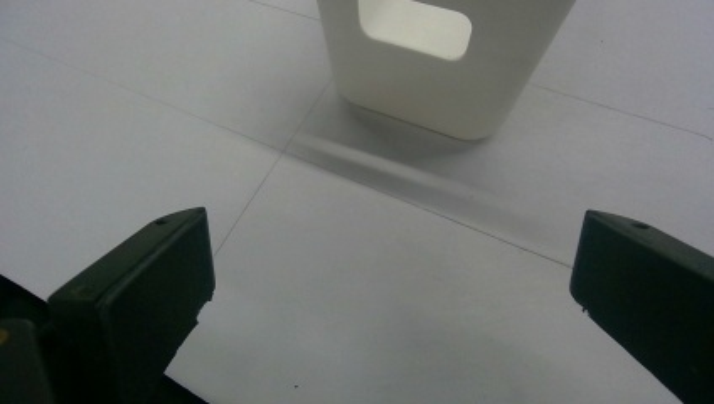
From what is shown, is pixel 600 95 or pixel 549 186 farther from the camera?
pixel 600 95

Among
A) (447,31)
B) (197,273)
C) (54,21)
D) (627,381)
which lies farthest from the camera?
(54,21)

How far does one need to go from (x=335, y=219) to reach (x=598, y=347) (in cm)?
11.9

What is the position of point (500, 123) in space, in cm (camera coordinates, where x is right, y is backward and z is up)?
(6.7, -17.0, 3.6)

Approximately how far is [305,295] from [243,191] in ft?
0.199

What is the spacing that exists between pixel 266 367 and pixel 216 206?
78mm

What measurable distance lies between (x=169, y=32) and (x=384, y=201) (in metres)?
0.178

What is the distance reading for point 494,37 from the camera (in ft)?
0.391

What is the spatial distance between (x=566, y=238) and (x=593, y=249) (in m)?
0.087

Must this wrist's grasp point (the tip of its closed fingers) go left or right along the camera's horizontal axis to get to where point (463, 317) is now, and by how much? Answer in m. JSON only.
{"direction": "right", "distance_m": 0.035}

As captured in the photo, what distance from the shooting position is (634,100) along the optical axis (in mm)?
191

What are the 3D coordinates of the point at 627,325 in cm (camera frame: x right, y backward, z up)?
(5.7, -7.7, -2.6)

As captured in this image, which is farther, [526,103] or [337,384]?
[526,103]

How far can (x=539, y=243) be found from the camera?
162mm

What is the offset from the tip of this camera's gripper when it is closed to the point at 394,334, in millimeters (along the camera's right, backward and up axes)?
(7, -36, -47)

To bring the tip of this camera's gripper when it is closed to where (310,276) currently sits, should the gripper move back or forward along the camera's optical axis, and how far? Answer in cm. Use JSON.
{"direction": "forward", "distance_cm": 4.8}

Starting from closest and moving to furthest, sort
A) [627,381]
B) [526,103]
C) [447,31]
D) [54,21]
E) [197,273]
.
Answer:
[197,273]
[627,381]
[526,103]
[447,31]
[54,21]

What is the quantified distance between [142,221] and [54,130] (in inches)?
3.32

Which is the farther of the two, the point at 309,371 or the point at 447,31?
the point at 447,31

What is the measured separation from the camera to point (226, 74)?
0.695 ft

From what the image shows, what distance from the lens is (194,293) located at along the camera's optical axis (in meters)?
0.082

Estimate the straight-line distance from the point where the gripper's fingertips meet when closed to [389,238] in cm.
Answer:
5.5

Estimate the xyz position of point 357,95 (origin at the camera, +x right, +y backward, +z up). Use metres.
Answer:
(0.001, -0.180, 0.052)

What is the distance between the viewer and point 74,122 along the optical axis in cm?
20.2

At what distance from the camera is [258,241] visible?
168 mm

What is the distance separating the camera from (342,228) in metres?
0.169

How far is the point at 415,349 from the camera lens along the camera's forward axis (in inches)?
5.74
